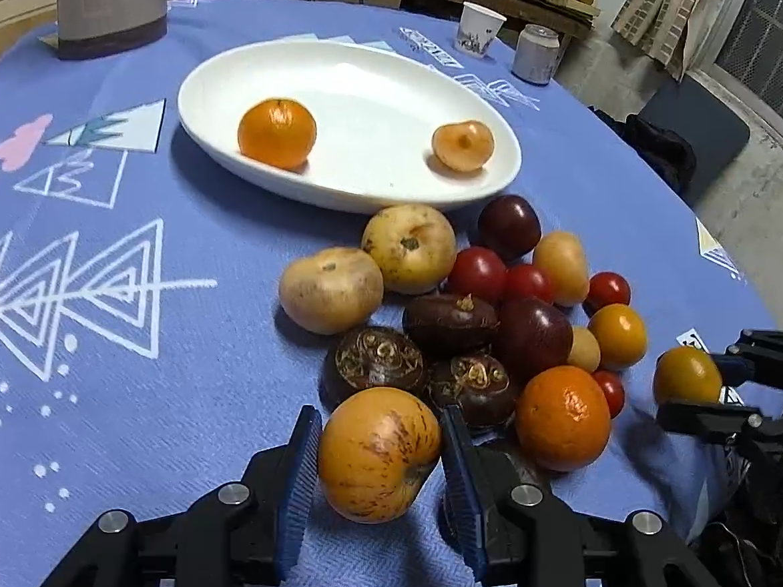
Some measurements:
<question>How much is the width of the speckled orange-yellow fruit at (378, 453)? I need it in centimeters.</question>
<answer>3.2</answer>
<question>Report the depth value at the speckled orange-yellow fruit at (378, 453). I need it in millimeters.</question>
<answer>101</answer>
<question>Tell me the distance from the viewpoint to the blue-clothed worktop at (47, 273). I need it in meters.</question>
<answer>0.162</answer>
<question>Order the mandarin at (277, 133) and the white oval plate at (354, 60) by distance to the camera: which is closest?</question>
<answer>mandarin</answer>
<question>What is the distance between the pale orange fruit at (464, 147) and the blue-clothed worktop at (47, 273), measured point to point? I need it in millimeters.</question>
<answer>266</answer>
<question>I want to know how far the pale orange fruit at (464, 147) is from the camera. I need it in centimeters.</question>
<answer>25.8</answer>
